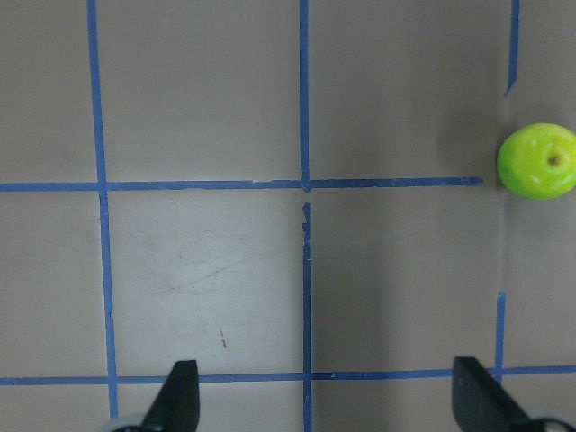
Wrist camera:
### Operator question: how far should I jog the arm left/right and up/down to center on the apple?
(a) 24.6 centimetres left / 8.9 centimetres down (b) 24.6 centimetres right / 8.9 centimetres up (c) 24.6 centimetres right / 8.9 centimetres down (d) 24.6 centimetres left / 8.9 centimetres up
(b) 24.6 centimetres right / 8.9 centimetres up

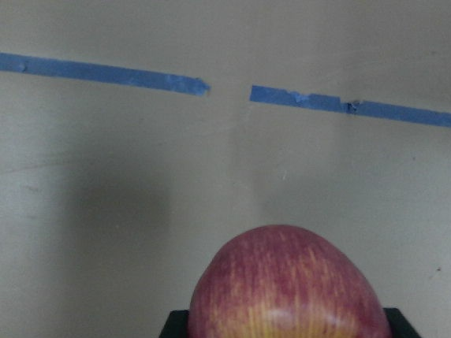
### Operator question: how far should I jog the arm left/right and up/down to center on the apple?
0.2 centimetres left / 1.8 centimetres up

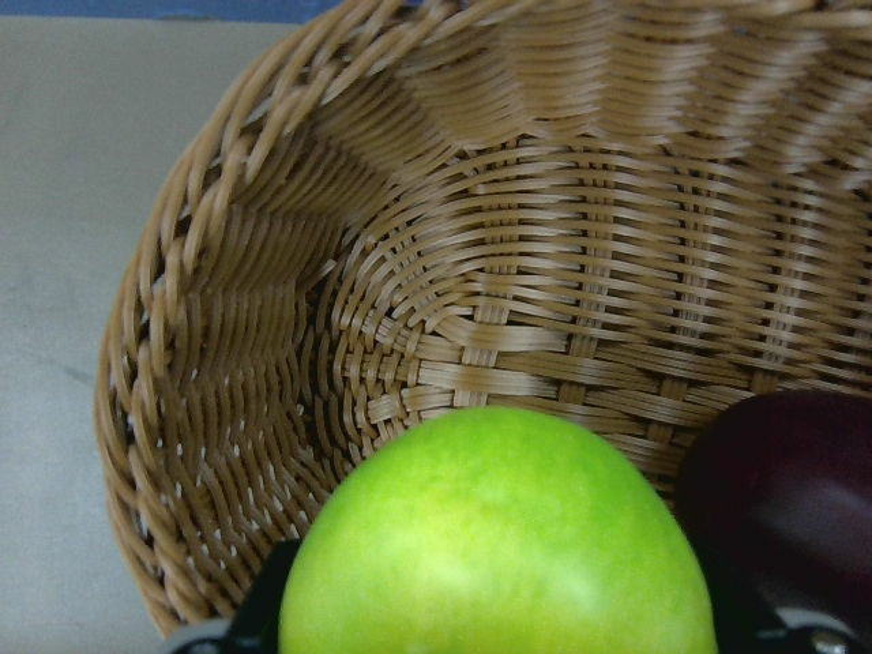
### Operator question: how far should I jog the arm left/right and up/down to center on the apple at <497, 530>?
0.1 centimetres right / 1.7 centimetres up

